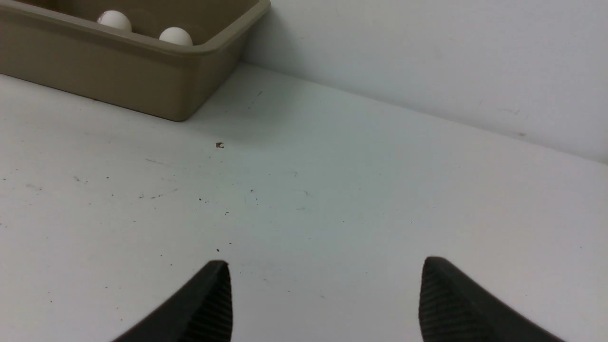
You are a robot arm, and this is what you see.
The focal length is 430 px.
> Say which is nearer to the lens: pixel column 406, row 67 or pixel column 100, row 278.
Between pixel column 406, row 67 and pixel column 100, row 278, the one more in the foreground is pixel column 100, row 278.
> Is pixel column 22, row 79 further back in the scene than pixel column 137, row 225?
Yes.
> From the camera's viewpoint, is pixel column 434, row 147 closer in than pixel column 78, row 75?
No.
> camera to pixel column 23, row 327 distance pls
The depth of pixel column 23, row 327 is 24.6cm.
